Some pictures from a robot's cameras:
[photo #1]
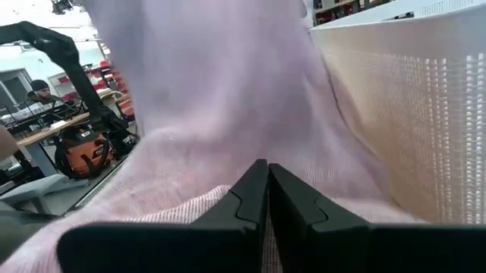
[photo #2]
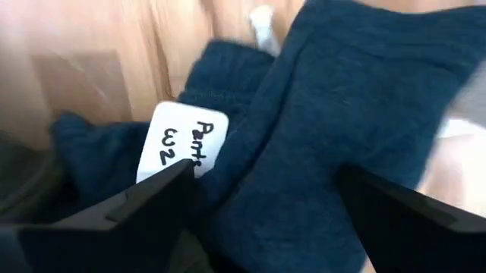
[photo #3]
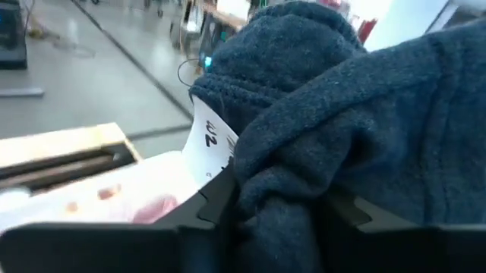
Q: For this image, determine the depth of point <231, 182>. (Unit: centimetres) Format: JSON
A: {"answer_cm": 8.2}
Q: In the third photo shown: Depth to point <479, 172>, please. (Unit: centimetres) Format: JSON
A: {"answer_cm": 9.1}
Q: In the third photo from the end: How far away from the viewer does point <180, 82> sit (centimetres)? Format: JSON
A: {"answer_cm": 16.2}
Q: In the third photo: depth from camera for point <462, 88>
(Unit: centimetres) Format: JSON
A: {"answer_cm": 8.2}
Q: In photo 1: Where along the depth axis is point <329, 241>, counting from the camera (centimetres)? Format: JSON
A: {"answer_cm": 4.7}
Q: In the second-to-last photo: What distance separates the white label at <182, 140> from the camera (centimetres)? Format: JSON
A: {"answer_cm": 11.0}
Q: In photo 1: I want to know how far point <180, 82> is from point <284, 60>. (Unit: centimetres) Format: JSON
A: {"answer_cm": 7.1}
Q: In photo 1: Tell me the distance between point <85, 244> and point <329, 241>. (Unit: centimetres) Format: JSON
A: {"answer_cm": 4.1}
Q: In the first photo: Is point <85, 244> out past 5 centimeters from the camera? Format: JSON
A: {"answer": false}
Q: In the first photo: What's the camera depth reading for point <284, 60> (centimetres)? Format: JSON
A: {"answer_cm": 16.5}
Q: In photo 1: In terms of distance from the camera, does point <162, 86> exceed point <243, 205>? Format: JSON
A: {"answer": true}
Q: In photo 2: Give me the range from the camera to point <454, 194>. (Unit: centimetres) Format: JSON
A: {"answer_cm": 20.6}
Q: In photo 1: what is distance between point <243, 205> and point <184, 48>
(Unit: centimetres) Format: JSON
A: {"answer_cm": 13.0}
